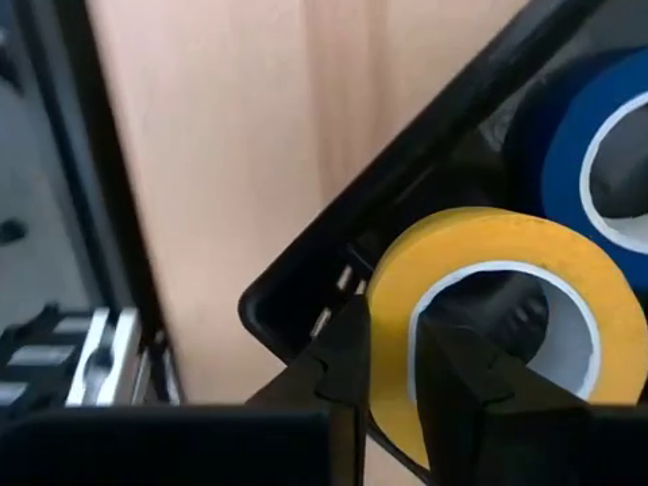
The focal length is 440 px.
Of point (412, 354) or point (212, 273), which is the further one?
point (212, 273)

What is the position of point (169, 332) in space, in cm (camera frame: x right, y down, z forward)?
(-6.0, 3.5, 17.6)

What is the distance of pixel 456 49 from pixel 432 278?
7.2 centimetres

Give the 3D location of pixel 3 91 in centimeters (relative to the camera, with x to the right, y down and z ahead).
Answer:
(-10.7, -5.1, 15.3)

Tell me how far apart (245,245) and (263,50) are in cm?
6.4

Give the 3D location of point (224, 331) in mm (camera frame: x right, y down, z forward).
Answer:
(-37, 34, 170)

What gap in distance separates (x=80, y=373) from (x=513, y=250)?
157 mm

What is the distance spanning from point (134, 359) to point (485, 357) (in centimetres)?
14.3

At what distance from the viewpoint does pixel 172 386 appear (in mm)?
183

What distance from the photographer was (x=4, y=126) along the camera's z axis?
0.517 ft

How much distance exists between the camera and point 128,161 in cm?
15.6

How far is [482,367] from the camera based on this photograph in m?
0.068

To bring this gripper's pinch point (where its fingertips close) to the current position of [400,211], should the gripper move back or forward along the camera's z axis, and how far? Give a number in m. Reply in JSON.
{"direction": "forward", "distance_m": 0.032}

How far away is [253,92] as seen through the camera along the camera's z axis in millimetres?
139

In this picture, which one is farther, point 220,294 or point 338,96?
point 220,294

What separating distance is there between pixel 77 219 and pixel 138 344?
52 mm

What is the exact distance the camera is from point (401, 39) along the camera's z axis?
0.414 ft

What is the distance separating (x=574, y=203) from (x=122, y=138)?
0.143 m

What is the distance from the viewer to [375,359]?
9.5cm

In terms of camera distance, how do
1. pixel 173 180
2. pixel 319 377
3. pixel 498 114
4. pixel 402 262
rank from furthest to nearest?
pixel 173 180, pixel 498 114, pixel 402 262, pixel 319 377

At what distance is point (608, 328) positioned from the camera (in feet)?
0.306

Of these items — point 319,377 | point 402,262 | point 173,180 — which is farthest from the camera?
point 173,180

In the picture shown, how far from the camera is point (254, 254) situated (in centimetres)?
15.7

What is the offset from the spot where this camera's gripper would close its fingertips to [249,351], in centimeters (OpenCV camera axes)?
(-4.6, 2.3, 6.3)

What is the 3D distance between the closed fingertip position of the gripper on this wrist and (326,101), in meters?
0.070

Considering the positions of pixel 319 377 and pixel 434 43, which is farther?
pixel 434 43

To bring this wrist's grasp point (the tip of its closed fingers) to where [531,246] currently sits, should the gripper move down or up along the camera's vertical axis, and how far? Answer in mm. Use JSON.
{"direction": "up", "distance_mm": 18}
